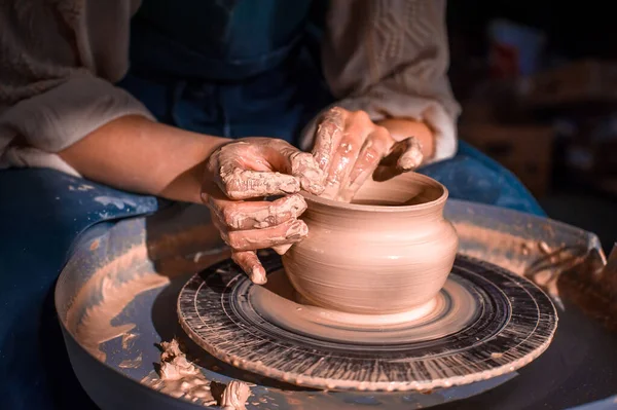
the potter's wheel span: 0.289 meters.
width (the wet clay pot): 0.132 meters.
depth to the lump of clay at (175, 363): 0.793 meters.
the potter's wheel at (375, 347) → the lump of clay at (175, 363) length: 0.155 meters.
